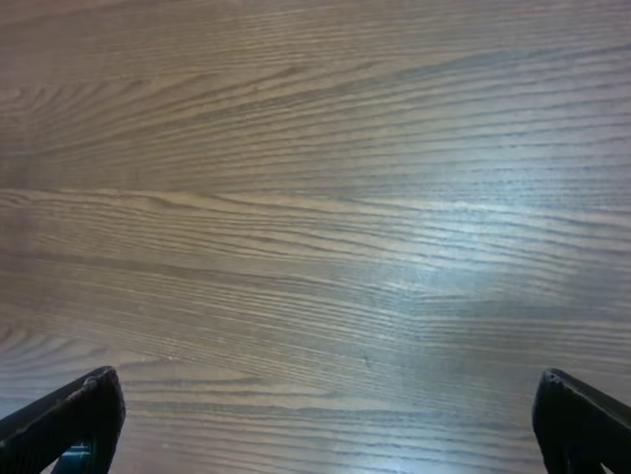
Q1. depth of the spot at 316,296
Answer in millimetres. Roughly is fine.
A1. 370

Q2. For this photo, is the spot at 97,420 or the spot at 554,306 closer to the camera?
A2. spot at 97,420

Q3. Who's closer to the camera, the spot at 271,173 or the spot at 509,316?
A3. spot at 509,316

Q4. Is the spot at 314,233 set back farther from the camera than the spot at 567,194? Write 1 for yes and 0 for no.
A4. 1

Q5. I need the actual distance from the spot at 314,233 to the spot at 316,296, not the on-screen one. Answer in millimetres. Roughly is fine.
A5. 55

